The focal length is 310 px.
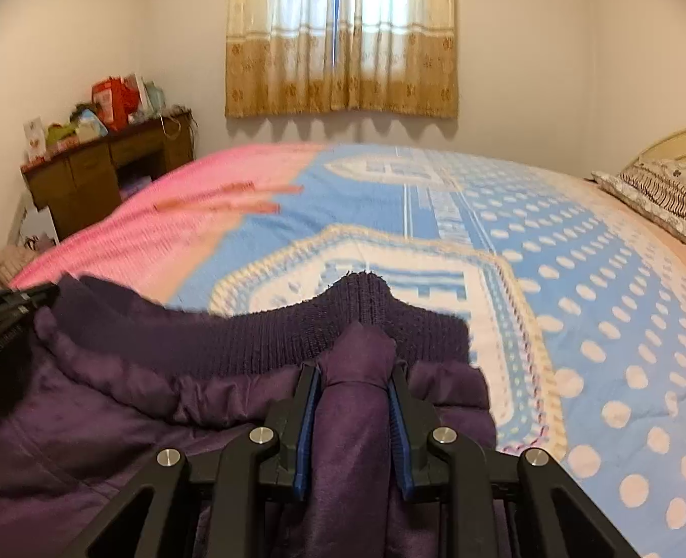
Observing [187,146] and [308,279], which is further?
[187,146]

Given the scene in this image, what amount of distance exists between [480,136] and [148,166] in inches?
84.06

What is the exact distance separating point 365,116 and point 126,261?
1730 millimetres

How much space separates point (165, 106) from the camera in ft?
5.791

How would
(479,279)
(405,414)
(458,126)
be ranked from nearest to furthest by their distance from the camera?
(405,414) → (479,279) → (458,126)

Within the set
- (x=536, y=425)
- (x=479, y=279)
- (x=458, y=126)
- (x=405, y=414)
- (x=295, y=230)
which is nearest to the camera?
(x=405, y=414)

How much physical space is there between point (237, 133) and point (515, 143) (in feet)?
5.984

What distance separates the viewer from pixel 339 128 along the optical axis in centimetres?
180.0

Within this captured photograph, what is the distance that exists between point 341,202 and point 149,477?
51.7 cm

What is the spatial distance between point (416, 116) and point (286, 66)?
0.857 m

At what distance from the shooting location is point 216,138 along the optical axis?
1930 mm

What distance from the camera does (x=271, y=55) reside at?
153.6 cm

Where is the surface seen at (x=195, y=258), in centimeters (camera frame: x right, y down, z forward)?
(-19.5, -2.8, 38.2)

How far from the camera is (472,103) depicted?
155.3cm

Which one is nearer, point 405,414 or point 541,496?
point 541,496

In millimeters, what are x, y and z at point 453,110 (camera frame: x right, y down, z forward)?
(641, -998, 1563)

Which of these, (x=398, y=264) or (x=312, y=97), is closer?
(x=398, y=264)

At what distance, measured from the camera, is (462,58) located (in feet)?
4.648

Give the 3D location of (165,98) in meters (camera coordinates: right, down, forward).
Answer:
(-1.331, -1.359, 1.766)

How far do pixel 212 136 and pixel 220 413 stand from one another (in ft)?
7.437

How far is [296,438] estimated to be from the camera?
0.240 feet

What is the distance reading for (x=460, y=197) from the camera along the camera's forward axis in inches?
23.23

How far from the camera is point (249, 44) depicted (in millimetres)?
1503
